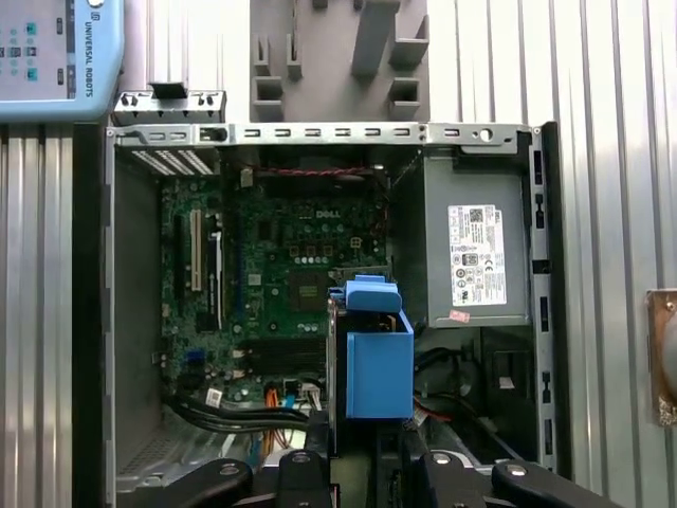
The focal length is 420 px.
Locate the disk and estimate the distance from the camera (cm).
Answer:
[378,359], 12.2 cm

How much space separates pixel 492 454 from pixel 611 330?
9.93 inches

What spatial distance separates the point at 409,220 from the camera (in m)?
0.37

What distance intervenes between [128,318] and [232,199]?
14.9 cm

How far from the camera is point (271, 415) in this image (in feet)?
1.26

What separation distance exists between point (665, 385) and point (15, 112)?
78.2 centimetres

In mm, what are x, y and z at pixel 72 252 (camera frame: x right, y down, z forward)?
(-188, -4, 293)

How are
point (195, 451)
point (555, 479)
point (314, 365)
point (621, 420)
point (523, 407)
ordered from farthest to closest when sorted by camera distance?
point (621, 420), point (314, 365), point (195, 451), point (523, 407), point (555, 479)

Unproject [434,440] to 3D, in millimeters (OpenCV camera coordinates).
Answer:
(95, 181, 415)

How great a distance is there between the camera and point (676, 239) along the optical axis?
49.4 centimetres

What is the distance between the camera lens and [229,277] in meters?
0.40

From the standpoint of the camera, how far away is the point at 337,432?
0.13 meters

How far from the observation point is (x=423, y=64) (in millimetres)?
487

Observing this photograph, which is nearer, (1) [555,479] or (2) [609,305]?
(1) [555,479]

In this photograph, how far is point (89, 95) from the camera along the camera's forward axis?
17.07 inches

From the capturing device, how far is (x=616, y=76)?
1.640 ft

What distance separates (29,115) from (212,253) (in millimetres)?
264

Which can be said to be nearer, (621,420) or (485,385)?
(485,385)
